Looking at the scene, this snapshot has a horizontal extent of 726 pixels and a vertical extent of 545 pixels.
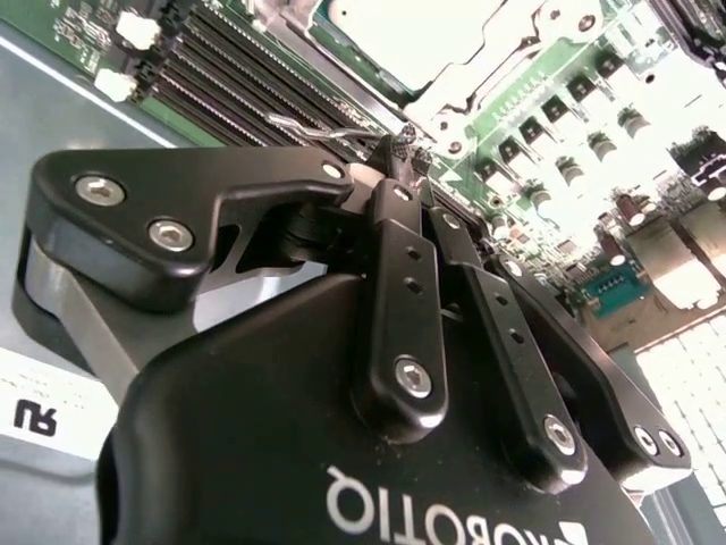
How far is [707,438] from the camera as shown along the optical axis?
160 mm

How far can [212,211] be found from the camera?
86 millimetres

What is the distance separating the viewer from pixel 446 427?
76 millimetres

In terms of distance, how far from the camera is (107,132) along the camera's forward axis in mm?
150

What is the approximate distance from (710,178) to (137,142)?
21.1 centimetres

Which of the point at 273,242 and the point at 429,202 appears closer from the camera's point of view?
the point at 273,242

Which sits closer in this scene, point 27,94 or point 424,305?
point 424,305

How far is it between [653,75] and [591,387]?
0.372 ft

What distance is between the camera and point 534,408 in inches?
3.09

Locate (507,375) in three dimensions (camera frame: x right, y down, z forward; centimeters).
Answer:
(2.7, 2.0, 8.4)

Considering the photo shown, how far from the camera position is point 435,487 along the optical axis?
0.215ft

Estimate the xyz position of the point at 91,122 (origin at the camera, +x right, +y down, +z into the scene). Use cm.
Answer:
(-8.9, -4.9, 14.8)

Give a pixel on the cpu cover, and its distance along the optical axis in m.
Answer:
(500, 68), 0.145 m

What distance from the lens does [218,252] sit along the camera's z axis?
4.04 inches

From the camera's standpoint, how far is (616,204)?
185 millimetres

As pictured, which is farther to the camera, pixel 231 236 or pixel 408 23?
pixel 408 23

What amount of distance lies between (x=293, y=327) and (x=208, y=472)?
0.097ft

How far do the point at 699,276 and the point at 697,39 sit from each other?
3.38 inches
